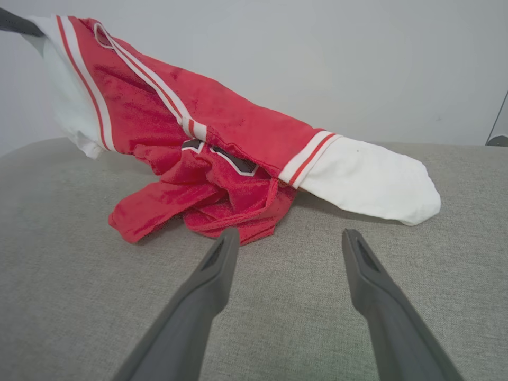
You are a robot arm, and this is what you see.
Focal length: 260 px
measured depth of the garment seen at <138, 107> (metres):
0.257
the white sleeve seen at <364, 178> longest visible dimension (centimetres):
11.0
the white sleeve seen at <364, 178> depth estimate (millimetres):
228
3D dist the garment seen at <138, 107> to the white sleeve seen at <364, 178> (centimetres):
22.7
